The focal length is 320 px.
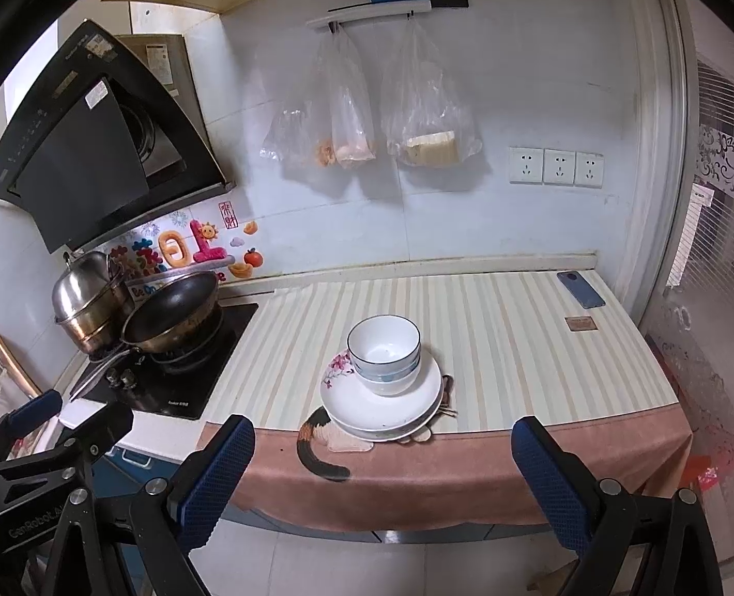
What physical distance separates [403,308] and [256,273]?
45.8cm

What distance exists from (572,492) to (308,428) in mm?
513

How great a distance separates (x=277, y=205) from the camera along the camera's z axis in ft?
2.530

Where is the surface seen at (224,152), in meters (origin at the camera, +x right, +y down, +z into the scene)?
(-0.358, -0.370, 0.684)

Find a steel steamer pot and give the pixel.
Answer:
[87,302]

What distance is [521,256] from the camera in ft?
2.522

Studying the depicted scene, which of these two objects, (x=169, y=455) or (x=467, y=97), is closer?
(x=169, y=455)

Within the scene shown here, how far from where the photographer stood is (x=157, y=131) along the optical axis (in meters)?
0.533

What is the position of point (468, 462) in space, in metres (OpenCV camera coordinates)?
(0.151, 0.244, 0.413)

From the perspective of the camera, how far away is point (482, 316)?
2.207 feet

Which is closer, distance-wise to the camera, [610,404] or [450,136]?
[610,404]

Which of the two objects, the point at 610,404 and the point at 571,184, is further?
the point at 571,184

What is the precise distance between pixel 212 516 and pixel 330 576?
3.839 feet

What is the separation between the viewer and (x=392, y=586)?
743 millimetres

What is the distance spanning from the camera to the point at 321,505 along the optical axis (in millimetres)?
469

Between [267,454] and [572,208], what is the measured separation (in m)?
0.876

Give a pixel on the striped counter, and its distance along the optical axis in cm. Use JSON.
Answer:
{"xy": [514, 339], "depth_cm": 59.8}

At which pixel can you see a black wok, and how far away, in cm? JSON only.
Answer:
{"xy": [172, 313], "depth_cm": 78.0}

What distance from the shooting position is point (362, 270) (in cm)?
85.2

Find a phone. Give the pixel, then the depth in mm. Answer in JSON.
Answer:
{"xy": [581, 289], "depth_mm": 674}

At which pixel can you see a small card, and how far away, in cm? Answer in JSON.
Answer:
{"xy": [582, 324], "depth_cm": 58.7}

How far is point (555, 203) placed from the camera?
67.1 cm
